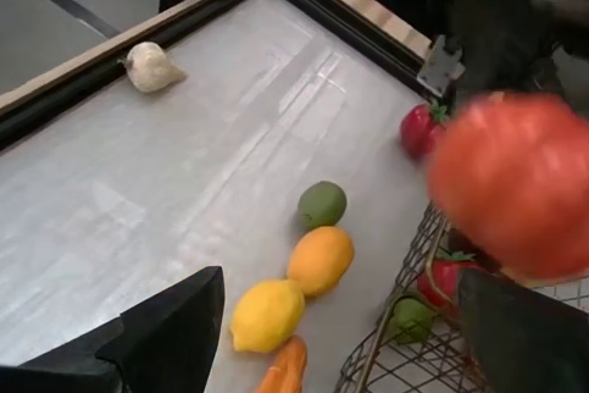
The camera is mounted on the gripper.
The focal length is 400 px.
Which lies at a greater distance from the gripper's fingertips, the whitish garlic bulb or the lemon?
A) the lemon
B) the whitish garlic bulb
B)
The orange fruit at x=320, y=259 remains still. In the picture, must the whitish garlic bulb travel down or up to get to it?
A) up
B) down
B)
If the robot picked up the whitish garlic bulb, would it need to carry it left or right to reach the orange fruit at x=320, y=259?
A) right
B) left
A)
